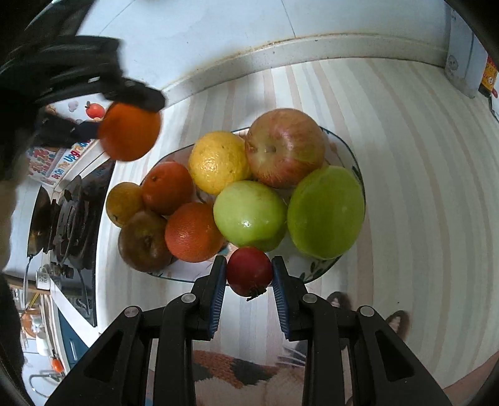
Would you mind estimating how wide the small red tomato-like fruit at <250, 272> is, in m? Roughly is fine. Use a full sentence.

The real-world width of the small red tomato-like fruit at <250, 272> is close to 0.03 m.

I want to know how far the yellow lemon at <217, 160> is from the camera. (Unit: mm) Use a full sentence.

Measured from the camera, the yellow lemon at <217, 160> is 151 mm away.

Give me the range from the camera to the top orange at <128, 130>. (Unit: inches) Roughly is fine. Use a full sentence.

The distance from the camera to the top orange at <128, 130> is 4 in.

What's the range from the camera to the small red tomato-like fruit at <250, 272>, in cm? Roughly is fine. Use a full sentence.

The range from the camera to the small red tomato-like fruit at <250, 272> is 11 cm.

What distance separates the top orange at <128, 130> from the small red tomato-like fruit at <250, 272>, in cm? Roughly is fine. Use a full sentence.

The actual distance between the top orange at <128, 130> and the small red tomato-like fruit at <250, 272> is close to 12 cm.

